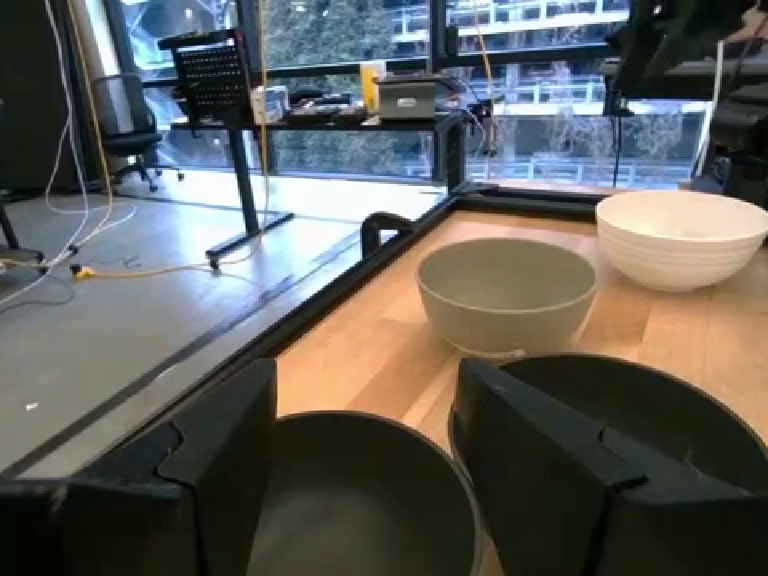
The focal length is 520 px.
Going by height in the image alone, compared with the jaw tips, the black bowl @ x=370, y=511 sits lower.
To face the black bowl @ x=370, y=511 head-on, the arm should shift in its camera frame down.
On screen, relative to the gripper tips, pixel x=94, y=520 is lower.
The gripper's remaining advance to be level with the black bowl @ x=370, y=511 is 5.5 inches.
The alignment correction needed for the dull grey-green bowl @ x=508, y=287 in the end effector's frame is 6.7 inches right and 4.4 inches down.
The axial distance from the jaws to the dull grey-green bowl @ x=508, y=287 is 15.1 inches.
